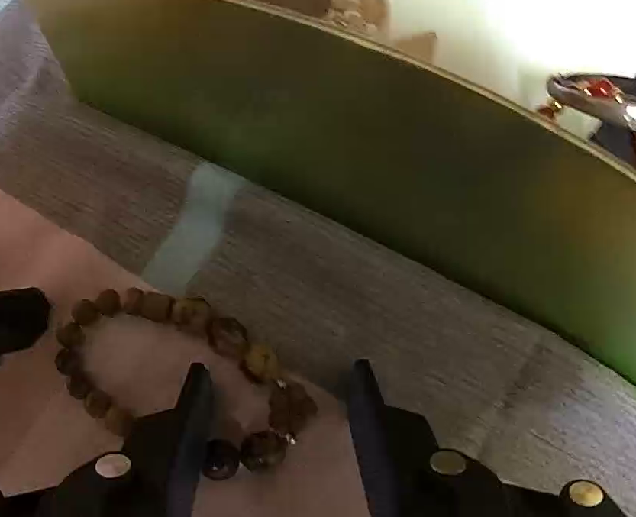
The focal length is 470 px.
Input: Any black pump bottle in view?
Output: No
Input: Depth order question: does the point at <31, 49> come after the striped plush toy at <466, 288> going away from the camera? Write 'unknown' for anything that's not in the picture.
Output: unknown
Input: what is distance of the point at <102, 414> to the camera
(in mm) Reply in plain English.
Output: It's 116 millimeters away.
